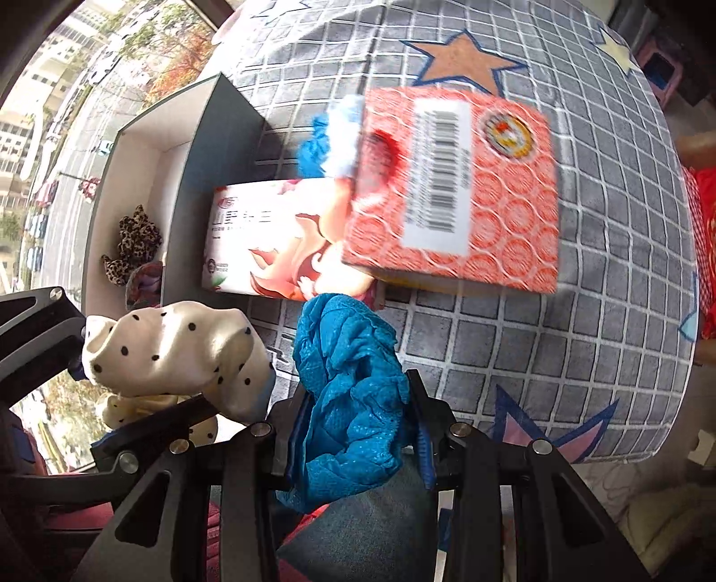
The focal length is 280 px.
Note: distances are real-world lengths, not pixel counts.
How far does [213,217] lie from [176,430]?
186mm

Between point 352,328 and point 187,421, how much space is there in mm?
67

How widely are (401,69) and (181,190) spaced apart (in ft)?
0.873

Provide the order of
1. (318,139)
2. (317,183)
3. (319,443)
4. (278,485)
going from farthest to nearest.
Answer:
(318,139) → (317,183) → (319,443) → (278,485)

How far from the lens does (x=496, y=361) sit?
0.694ft

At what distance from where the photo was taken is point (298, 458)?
7.3cm

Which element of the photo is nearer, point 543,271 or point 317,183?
point 543,271

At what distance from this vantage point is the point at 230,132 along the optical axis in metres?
0.214

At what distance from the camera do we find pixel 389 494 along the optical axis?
233 mm

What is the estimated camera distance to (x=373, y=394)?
0.262 feet

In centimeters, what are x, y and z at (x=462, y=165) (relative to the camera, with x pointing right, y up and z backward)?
(3.5, 4.8, -8.1)

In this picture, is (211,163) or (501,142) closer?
(501,142)

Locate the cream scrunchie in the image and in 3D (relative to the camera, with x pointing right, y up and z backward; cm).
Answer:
(178,353), at (-5.1, -1.3, -6.5)

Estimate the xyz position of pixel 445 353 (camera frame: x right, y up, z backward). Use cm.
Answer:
(7.0, -3.9, -22.1)

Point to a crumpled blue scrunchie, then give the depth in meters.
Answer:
[349, 384], 0.085 meters

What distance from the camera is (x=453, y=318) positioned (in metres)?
0.224

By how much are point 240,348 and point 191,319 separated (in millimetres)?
19

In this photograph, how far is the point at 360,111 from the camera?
0.511 feet

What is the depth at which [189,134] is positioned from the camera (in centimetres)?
26.9
